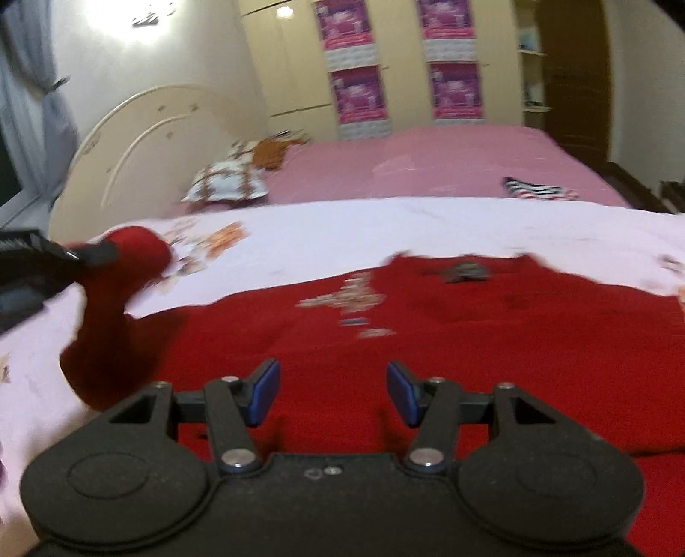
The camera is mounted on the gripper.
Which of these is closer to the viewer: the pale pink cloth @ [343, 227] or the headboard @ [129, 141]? The pale pink cloth.
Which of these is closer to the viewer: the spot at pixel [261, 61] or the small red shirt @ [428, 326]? The small red shirt @ [428, 326].
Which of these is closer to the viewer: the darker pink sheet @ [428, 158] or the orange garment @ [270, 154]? The darker pink sheet.
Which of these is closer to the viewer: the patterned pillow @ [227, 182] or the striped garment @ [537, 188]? The striped garment.
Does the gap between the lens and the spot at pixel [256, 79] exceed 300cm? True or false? False.
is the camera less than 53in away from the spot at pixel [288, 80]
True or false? False.
